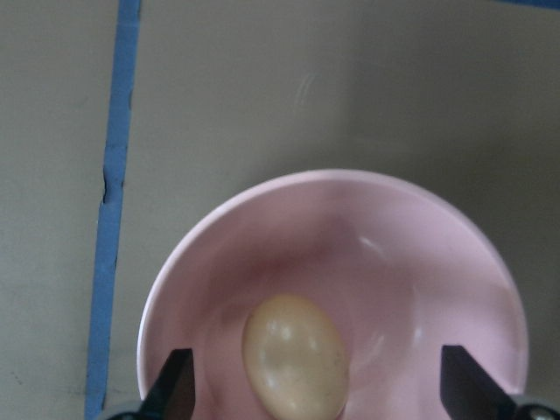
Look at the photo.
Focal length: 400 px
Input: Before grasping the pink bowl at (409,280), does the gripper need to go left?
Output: no
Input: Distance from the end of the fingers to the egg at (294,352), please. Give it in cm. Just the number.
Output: 0.9
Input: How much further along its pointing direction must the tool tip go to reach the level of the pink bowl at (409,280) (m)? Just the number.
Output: 0.024
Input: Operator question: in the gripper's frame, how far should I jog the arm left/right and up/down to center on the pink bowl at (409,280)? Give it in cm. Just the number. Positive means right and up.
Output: [4.4, 2.4]
